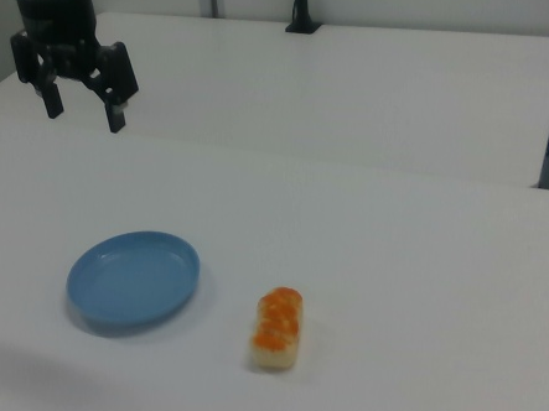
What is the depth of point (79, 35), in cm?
77.1
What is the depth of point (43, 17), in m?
0.751
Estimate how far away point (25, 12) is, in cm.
76.0
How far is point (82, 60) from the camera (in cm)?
79.3
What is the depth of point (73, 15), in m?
0.758
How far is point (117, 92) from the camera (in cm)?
79.2
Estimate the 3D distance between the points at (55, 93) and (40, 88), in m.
0.023
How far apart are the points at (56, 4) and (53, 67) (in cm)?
9.6
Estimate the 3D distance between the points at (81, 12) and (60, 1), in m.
0.026
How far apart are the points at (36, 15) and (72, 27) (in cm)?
3.7
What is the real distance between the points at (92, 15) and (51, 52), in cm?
6.5
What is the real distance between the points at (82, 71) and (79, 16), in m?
0.060
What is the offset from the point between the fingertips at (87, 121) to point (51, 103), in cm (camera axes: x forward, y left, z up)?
0.6, 4.2, 2.2
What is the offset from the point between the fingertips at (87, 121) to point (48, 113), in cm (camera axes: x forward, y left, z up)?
1.0, 4.6, 1.1
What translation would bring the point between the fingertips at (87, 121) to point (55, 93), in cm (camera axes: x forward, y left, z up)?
0.8, 3.9, 3.4
